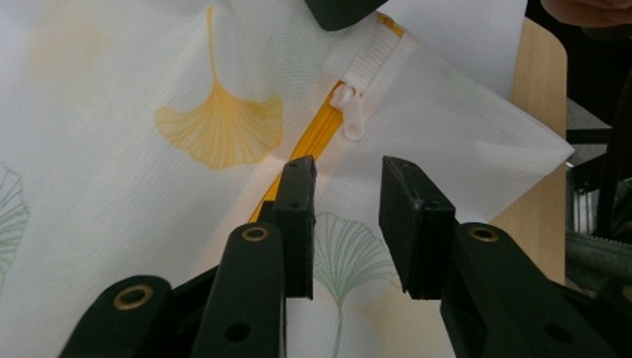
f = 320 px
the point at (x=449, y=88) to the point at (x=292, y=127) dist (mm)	78
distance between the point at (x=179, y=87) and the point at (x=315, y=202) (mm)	76
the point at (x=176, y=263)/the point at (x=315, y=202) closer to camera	point at (x=176, y=263)
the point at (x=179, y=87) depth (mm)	138
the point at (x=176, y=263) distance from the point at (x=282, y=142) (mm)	67
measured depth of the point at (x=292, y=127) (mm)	151
